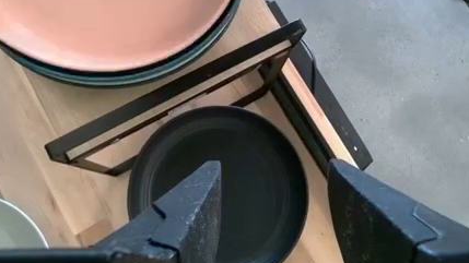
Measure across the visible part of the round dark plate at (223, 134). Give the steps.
Physical span ≈ 19.6 cm
Opposite edges: (157, 131), (291, 250)
Span in the image = √((291 - 157)² + (250 - 131)²) = 179 px
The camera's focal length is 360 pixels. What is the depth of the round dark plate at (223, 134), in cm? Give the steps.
Depth = focal length · physical span / span in the image = 360 · 19.6 / 179 = 39.4 cm
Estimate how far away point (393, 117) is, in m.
1.401
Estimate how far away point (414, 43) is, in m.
1.489
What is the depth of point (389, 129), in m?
1.387
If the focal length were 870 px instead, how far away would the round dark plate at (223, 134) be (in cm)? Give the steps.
Depth = focal length · physical span / span in the image = 870 · 19.6 / 179 = 95.3 cm
